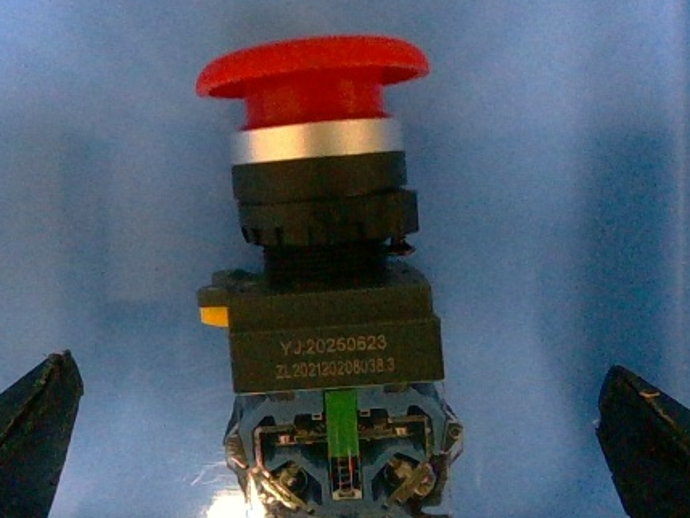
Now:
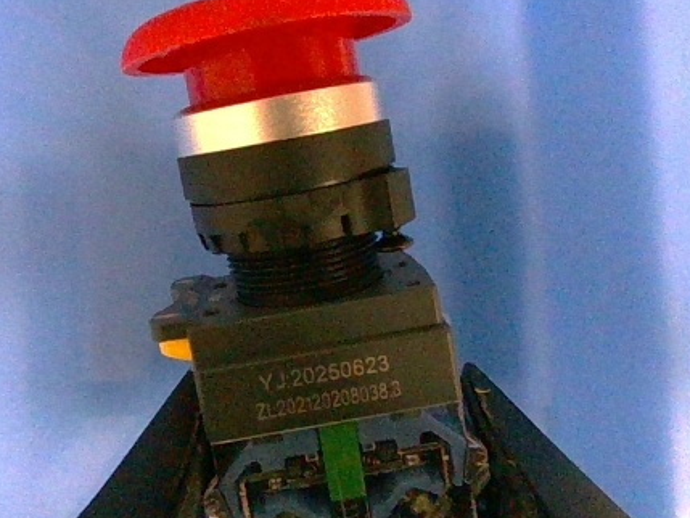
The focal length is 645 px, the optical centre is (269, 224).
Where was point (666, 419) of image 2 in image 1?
out of view
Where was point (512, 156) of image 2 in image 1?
[663, 157]
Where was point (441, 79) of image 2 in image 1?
[596, 80]
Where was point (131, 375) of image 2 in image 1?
hidden
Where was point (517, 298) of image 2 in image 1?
[664, 294]
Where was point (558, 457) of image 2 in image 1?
on the gripper
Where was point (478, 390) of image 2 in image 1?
on the gripper
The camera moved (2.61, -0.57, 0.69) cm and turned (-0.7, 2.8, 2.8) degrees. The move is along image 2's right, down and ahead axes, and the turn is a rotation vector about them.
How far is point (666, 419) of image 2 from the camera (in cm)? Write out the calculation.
In image 1: out of view, so can't triangulate
Depth by eye ≈ 12.2 cm
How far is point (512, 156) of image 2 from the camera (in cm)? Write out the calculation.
In image 1: (663, 157)
Lens distortion: small
Without the rotation = (663, 157) rotated by (0.7, -2.8, -2.8) degrees = (618, 133)
Shift in x = 618 − 512 = 106 px
Pixels from centre = 618 − 269 = 349 px
Depth = (focal length × move right − pixels from centre × move ahead) / shift = (645 × 2.61 − 349 × 0.69) / 106 = (1683.45 − 240.81) / 106 = 1442.64 / 106 = 13.6 cm
